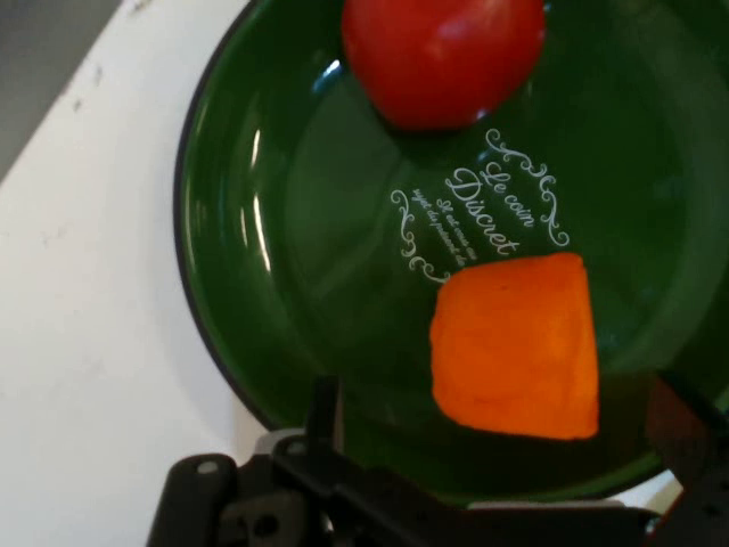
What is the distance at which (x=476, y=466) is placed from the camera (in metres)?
0.241

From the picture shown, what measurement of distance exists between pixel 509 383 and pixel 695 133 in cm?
11.8

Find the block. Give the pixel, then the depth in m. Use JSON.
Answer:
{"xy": [515, 344], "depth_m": 0.209}

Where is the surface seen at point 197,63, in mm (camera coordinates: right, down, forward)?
(-72, -91, 300)

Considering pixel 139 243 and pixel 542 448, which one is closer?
pixel 542 448

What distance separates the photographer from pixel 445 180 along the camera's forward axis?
0.887 feet

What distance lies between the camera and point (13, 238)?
30.6 centimetres

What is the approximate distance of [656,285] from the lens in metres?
0.252

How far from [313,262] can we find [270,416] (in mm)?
65

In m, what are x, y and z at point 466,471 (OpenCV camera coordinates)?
(0.035, 0.069, 0.241)

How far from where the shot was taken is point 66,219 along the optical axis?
0.991 feet

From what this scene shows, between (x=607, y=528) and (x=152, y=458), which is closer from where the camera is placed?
(x=607, y=528)

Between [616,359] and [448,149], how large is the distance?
0.331 feet

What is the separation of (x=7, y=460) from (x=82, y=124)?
5.83 inches

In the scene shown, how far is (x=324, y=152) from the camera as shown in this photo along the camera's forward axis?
10.93 inches

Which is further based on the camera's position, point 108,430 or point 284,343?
point 108,430

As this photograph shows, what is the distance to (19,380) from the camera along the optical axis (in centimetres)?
29.8

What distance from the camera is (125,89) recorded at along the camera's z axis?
0.996 feet
